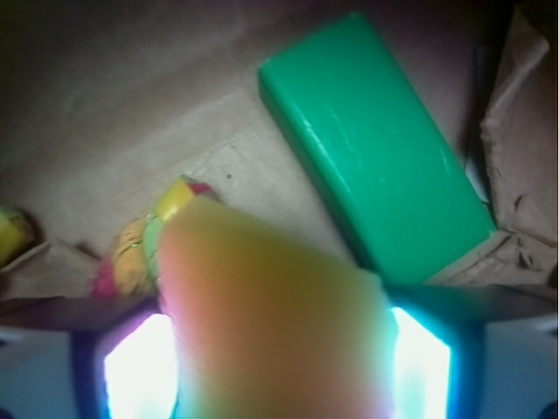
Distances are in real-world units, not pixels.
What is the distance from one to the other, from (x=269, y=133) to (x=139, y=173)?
0.039 meters

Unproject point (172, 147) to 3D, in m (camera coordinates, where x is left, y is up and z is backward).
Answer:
(0.026, 0.019, -0.081)

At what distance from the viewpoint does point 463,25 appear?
0.088m

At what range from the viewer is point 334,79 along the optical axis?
7.4 centimetres

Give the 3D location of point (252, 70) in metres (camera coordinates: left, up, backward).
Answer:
(0.004, 0.042, -0.083)

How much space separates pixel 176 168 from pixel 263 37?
0.046 m

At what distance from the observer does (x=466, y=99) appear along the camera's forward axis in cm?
8.7

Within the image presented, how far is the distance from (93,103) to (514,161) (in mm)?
132

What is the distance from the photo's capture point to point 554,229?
0.277ft

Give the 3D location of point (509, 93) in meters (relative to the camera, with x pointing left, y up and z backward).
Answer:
(-0.076, 0.038, -0.082)

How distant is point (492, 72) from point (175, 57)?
0.101m

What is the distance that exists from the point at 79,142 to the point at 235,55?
0.052m

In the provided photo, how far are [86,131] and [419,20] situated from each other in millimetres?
108

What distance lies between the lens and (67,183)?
79 mm

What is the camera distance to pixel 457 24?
8.7cm

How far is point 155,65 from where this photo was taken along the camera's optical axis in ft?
0.266

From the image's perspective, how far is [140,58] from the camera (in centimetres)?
8.1

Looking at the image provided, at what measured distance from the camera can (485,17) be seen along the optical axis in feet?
0.289
